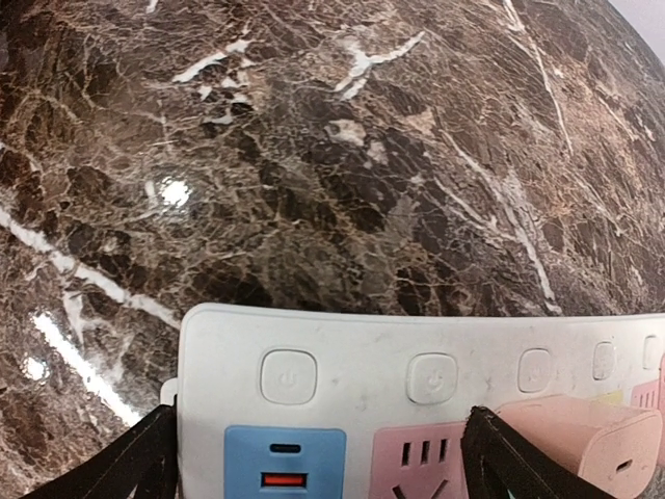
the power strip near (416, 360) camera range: 3.6 inches
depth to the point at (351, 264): 5.2 inches
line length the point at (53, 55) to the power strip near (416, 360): 8.4 inches
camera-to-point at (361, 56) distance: 5.9 inches
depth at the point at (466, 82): 6.2 inches
